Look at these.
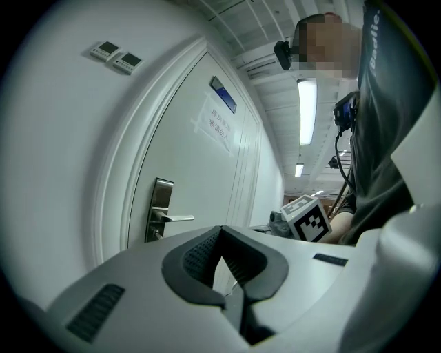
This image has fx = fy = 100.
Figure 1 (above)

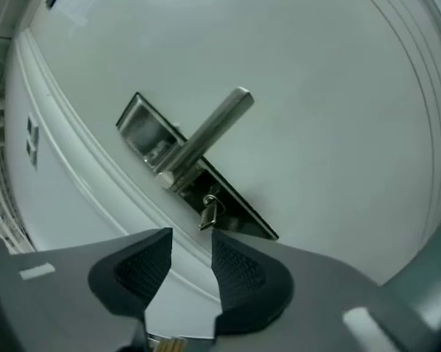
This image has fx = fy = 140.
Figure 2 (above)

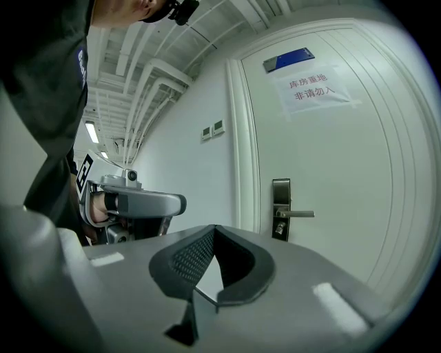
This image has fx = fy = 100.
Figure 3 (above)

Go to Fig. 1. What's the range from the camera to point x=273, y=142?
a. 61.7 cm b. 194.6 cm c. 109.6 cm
b. 194.6 cm

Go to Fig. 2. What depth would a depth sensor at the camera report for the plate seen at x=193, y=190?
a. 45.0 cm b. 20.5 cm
b. 20.5 cm

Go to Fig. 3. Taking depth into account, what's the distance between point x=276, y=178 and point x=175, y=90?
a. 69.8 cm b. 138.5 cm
b. 138.5 cm

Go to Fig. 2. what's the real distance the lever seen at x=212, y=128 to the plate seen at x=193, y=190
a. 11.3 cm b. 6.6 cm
a. 11.3 cm

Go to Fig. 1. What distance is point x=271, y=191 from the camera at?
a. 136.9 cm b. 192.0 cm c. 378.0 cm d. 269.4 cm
b. 192.0 cm

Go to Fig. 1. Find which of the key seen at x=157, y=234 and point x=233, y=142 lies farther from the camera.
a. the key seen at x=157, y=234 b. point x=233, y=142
b. point x=233, y=142

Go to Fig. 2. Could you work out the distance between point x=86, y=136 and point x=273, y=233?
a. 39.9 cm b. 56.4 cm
a. 39.9 cm

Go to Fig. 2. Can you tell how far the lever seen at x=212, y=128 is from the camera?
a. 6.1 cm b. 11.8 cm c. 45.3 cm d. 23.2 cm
b. 11.8 cm

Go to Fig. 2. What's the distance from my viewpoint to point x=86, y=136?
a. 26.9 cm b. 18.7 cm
b. 18.7 cm

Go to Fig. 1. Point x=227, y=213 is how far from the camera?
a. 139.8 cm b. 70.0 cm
b. 70.0 cm

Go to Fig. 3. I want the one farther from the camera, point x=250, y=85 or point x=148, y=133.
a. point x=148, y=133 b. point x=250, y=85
a. point x=148, y=133

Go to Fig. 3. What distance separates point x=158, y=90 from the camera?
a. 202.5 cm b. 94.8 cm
b. 94.8 cm

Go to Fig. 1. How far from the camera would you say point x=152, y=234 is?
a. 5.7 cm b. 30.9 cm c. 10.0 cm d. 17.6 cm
b. 30.9 cm

